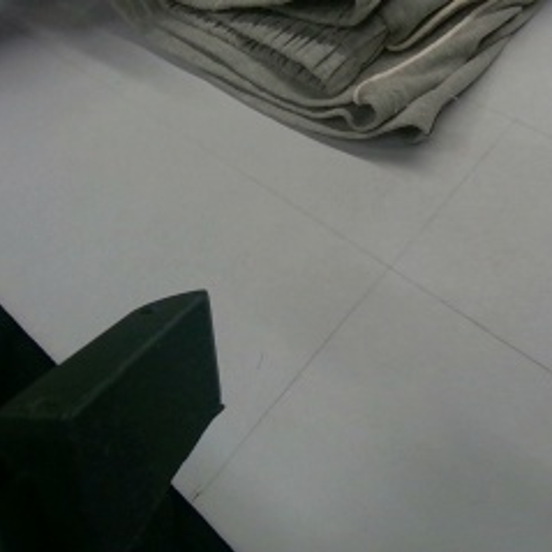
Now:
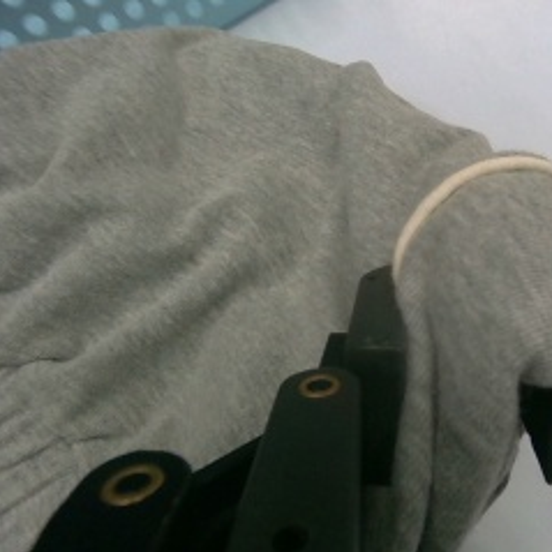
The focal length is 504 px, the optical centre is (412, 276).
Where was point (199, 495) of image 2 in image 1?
on the gripper
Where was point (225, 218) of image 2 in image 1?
out of view
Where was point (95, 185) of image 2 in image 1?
out of view
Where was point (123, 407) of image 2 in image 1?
out of view
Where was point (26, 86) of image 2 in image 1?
out of view
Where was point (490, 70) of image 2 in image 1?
out of view
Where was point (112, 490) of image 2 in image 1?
on the gripper
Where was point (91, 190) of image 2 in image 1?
out of view
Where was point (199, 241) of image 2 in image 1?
out of view
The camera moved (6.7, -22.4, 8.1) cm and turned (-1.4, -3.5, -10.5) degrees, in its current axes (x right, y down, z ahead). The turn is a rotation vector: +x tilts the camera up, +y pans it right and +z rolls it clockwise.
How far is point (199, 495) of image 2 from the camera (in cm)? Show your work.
Match in image 1: it moves with the camera, so can't triangulate
Depth by eye ~ 6.0 cm
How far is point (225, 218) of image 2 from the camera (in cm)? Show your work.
Match in image 1: out of view, so can't triangulate
Depth by eye ~ 15.9 cm
